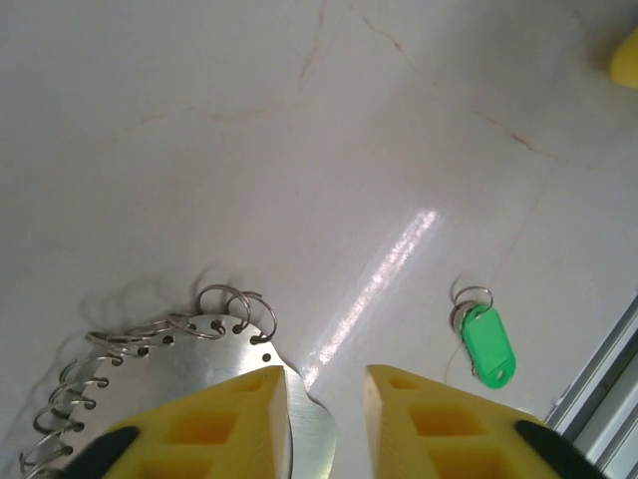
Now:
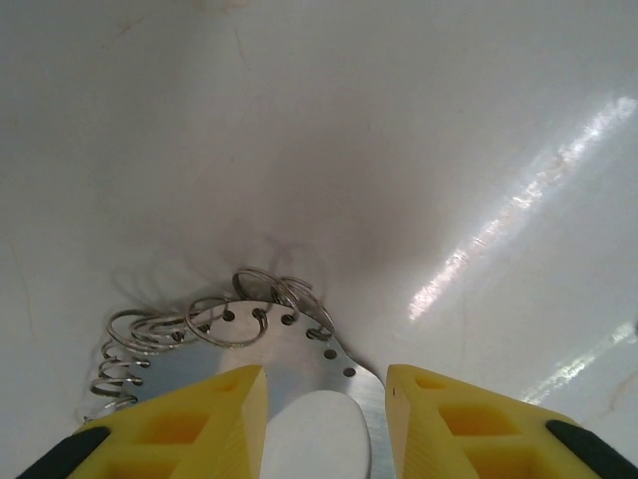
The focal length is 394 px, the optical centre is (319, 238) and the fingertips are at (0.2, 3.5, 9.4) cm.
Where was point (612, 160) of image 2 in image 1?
[445, 238]
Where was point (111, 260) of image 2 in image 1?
[84, 287]
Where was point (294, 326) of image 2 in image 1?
[242, 334]
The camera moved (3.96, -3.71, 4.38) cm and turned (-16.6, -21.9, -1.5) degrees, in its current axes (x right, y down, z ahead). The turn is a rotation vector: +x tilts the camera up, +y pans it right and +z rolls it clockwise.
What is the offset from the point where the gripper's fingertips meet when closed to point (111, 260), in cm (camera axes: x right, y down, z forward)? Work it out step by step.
Same point in image 1: (84, 287)
Lens distortion: small
Without the rotation = (84, 287) rotated by (16.6, 21.9, 1.5) degrees = (257, 168)
Parallax in x = 257 - 111 = 146 px
Pixels from centre = 257 - 319 = -62 px
Depth = (focal length * move right - pixels from centre * move ahead) / parallax = (394 * 3.96 - (-62) * 4.38) / 146 = (1560.24 - (-271.56)) / 146 = 1831.8 / 146 = 12.5 cm
Right of the camera = (x - centre x) * depth / focal length = (111 - 319) * 12.5 / 394 = -6.6 cm
Down from the camera = (y - centre y) * depth / focal length = (260 - 238) * 12.5 / 394 = 0.7 cm
Offset = (right, down, depth) - fingertips = (-6.6, 0.7, 12.5) - (0.2, 3.5, 9.4) = (-6.8, -2.8, 3.1) cm
Between the fingers? no
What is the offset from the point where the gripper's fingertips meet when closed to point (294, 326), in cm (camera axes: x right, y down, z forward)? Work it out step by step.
Same point in image 1: (242, 334)
Lens distortion: small
Without the rotation = (242, 334) rotated by (16.6, 21.9, 1.5) degrees = (395, 217)
Parallax in y = 217 - 326 = -109 px
Pixels from centre = 217 - 238 = -21 px
Depth = (focal length * move down - pixels from centre * move ahead) / parallax = (394 * (-3.71) - (-21) * 4.38) / (-109) = (-1461.74 - (-91.98)) / (-109) = -1369.76 / (-109) = 12.6 cm
Right of the camera = (x - centre x) * depth / focal length = (294 - 319) * 12.6 / 394 = -0.8 cm
Down from the camera = (y - centre y) * depth / focal length = (326 - 238) * 12.6 / 394 = 2.8 cm
Offset = (right, down, depth) - fingertips = (-0.8, 2.8, 12.6) - (0.2, 3.5, 9.4) = (-1.0, -0.7, 3.2) cm
Between the fingers? no
